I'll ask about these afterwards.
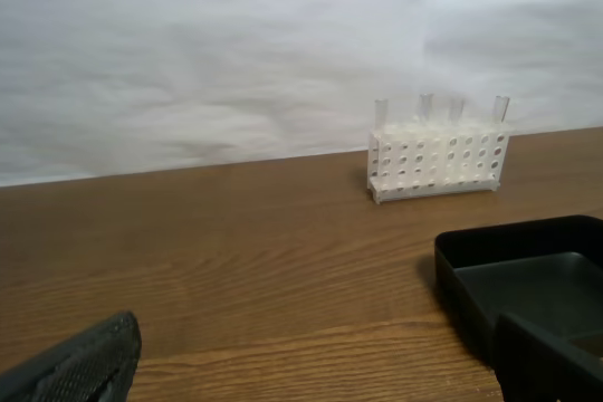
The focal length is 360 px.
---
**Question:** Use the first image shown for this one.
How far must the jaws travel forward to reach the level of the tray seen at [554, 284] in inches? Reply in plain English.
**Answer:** Estimated 8.5 inches.

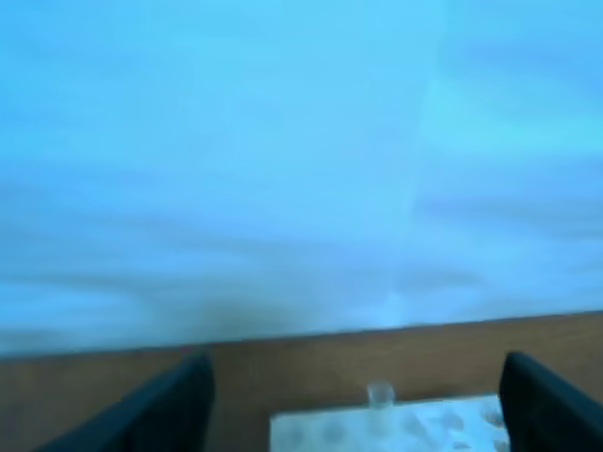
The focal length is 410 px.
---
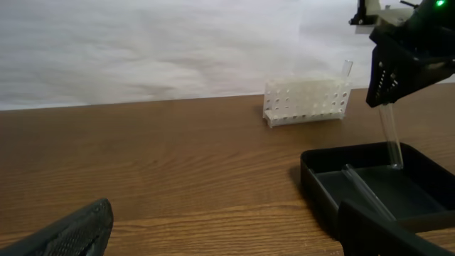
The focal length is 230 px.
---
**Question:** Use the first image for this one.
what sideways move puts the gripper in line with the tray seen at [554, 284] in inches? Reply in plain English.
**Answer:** About 8.6 inches to the right, I think.

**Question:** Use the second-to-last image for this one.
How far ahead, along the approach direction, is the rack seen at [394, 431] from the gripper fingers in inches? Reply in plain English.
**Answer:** I'd say 4.9 inches.

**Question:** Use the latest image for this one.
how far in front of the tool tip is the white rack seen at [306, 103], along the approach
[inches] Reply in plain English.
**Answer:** 15.5 inches along the approach axis.

